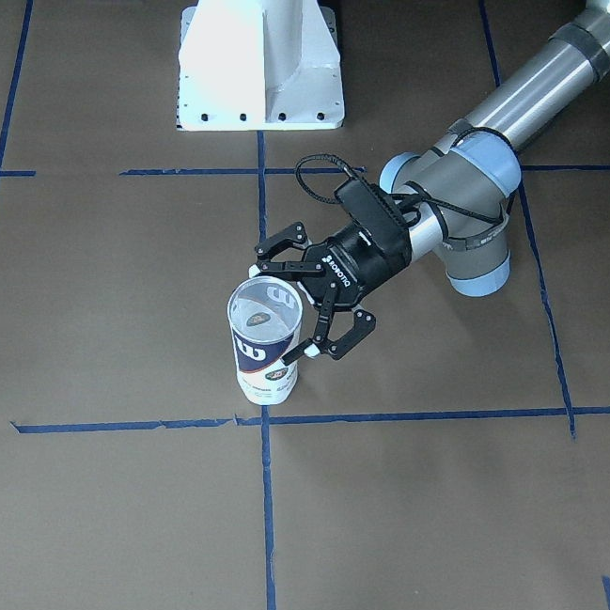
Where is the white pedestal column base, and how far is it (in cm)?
(244, 65), 99.8 cm
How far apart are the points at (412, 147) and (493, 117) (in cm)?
22.9
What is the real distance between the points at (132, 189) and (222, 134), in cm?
16.8
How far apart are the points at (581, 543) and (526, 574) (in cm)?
7.9
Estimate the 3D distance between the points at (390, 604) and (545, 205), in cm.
62.9
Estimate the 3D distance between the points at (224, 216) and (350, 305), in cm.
36.3
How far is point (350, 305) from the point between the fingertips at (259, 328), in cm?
9.8
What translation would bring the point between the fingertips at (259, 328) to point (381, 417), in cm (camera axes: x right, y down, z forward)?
14.6, 11.2, 15.6
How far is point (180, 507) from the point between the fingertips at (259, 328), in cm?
25.8
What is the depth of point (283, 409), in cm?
84.0
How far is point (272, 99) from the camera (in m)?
1.026
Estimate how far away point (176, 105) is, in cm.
103.1
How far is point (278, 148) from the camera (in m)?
1.016
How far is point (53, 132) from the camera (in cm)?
100.9
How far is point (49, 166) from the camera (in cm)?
97.8
